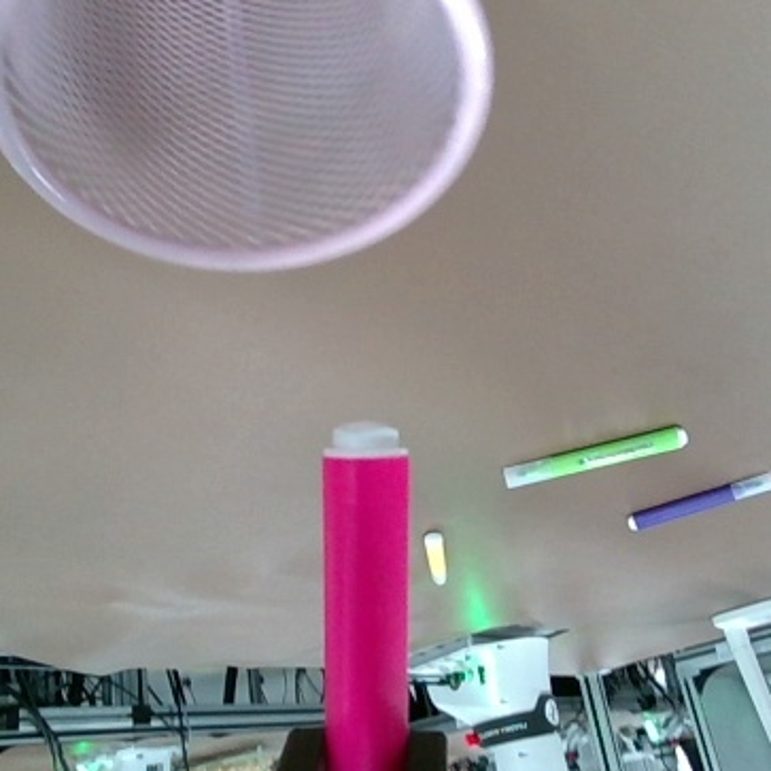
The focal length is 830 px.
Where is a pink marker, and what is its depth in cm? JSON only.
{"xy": [364, 461], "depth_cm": 13.8}
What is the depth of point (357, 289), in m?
0.369
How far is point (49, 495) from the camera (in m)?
0.508
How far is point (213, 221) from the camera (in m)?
0.186
